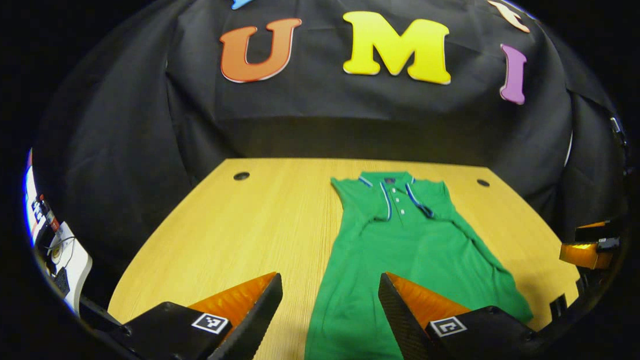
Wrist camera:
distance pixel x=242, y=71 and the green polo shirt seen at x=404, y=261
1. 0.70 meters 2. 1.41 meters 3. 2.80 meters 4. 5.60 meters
1
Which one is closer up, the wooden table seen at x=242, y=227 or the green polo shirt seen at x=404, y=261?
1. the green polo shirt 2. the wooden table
1
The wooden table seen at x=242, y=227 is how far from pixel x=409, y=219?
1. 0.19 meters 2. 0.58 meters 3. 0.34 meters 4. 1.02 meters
3
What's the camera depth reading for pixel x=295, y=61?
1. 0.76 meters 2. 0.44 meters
2
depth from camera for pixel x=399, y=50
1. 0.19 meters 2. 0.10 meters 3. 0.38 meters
3
